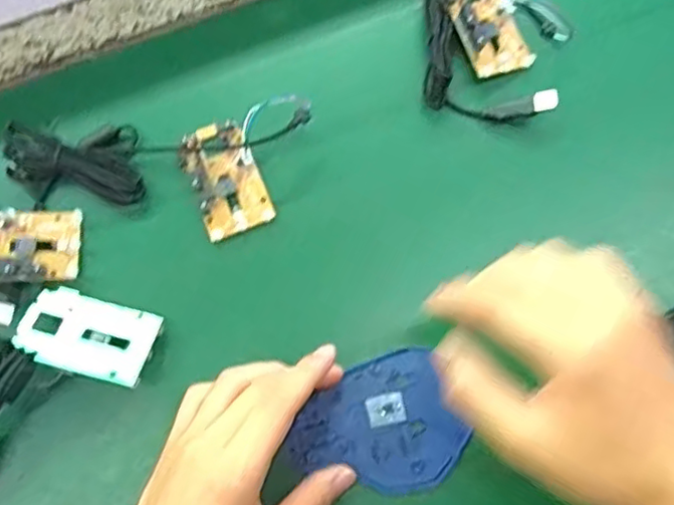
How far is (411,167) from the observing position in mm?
437

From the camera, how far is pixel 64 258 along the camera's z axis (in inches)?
16.08

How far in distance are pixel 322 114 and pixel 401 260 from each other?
115 millimetres

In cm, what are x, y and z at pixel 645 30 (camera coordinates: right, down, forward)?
(22.0, -15.9, 44.3)

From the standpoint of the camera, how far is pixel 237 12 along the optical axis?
1.502ft

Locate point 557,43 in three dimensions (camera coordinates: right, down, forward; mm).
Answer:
(157, -150, 441)

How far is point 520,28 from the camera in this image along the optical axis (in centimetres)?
44.2

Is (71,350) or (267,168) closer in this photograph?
(71,350)

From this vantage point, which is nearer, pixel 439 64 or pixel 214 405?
pixel 214 405

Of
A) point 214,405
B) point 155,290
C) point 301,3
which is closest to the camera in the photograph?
point 214,405

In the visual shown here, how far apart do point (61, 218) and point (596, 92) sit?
1.232ft

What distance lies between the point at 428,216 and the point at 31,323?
26.3 centimetres

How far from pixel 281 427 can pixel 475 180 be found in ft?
0.710

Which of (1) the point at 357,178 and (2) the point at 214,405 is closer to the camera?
(2) the point at 214,405

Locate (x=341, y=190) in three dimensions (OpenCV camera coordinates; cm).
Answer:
(0.3, -4.4, 43.2)

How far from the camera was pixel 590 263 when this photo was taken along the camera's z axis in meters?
0.310

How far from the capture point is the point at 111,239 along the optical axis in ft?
1.373

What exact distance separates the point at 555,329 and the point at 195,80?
0.303m

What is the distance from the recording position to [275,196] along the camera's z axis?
1.383ft

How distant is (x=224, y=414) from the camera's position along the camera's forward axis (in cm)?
34.5

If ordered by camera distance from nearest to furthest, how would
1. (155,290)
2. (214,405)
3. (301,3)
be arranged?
1. (214,405)
2. (155,290)
3. (301,3)

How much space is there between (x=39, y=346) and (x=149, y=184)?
0.121m

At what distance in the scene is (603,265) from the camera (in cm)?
30.9
